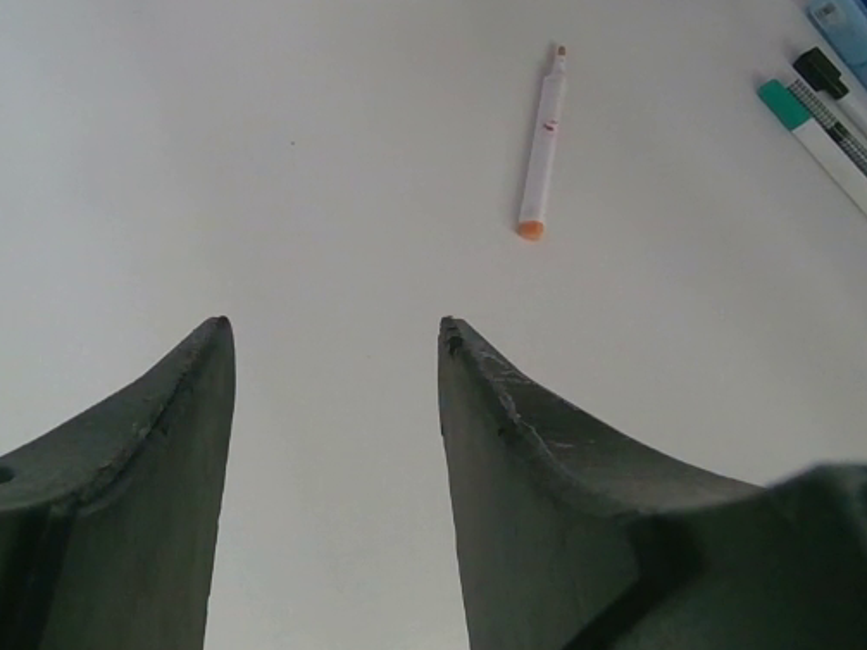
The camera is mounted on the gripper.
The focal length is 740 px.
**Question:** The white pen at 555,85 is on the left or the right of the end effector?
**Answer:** Should be right.

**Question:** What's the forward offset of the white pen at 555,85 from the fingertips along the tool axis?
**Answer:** Still 235 mm.

